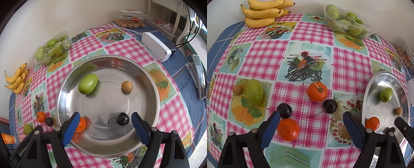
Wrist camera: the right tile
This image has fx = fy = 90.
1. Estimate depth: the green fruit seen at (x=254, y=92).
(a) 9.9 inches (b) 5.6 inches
b
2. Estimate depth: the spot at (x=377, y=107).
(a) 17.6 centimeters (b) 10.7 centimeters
a
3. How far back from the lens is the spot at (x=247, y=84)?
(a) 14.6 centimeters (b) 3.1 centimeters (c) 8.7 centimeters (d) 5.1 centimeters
a
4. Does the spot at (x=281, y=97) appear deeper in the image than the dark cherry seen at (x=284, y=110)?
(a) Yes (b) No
a
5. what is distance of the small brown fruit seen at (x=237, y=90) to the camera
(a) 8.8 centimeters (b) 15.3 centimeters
b
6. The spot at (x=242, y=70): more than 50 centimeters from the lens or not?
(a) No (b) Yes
a
